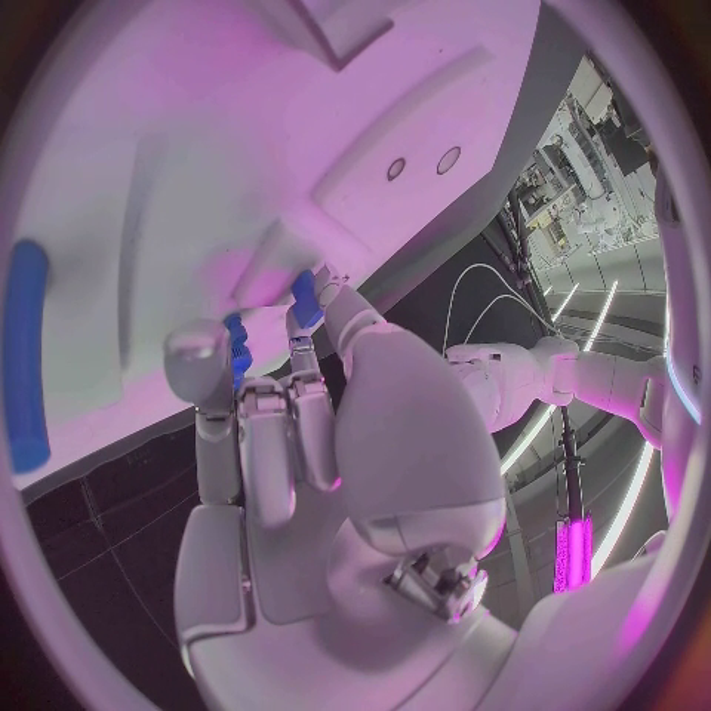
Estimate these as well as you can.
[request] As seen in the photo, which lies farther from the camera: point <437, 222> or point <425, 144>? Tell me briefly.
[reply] Point <437, 222>, it's more distant.
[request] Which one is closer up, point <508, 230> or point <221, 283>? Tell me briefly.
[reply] Closer: point <221, 283>
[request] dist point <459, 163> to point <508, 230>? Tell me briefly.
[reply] 65.3 centimetres or so.
